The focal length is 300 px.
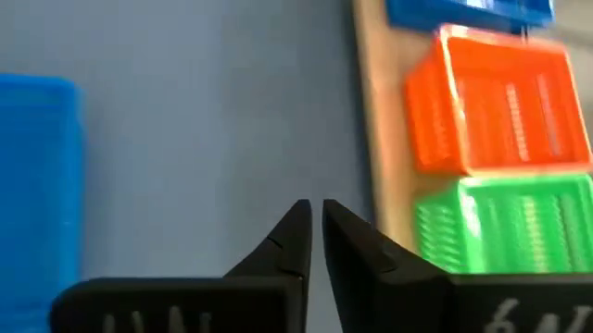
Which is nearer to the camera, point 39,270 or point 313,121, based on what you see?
point 39,270

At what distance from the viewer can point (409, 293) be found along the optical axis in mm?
44

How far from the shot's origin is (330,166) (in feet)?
0.96

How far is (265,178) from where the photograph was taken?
270 millimetres

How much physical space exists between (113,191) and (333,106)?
210mm

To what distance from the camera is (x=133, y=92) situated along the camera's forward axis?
0.24 meters

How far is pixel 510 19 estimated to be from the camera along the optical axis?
0.28m

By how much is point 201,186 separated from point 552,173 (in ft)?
0.93

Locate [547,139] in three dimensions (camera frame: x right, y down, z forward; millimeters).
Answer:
(241, -23, 284)

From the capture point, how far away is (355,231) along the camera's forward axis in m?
0.08

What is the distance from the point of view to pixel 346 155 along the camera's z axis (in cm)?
30.2

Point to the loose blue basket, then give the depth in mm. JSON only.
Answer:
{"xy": [37, 176], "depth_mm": 211}

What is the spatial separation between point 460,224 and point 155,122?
0.24m

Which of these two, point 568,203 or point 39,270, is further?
point 568,203

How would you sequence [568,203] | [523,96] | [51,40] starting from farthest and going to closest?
[523,96] > [568,203] > [51,40]

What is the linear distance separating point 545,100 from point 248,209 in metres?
0.30

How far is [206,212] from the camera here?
0.25 metres

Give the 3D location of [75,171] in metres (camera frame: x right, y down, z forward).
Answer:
(-0.135, 0.005, 0.183)
